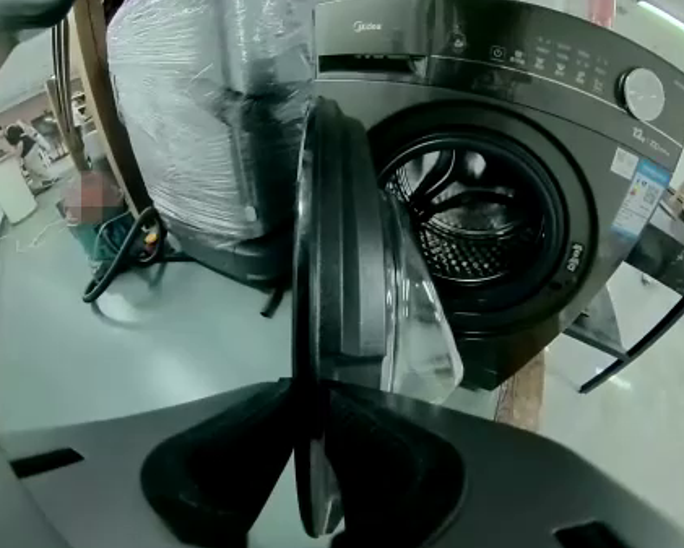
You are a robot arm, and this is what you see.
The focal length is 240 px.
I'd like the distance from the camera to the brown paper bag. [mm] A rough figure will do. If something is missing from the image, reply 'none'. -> none
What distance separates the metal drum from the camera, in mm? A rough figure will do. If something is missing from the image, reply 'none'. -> 855 millimeters
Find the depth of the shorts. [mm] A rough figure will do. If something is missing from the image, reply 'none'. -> none
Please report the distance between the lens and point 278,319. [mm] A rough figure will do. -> 876 millimeters
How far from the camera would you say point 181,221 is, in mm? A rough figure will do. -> 839 millimeters
